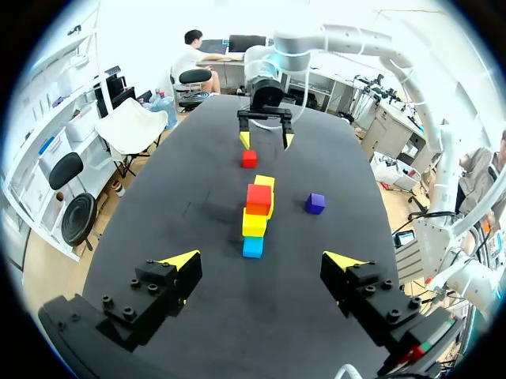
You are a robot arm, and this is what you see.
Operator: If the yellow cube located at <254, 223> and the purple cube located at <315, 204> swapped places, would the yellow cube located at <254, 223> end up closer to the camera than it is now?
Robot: no
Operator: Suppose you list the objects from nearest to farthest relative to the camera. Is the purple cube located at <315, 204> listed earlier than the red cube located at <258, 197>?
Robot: no
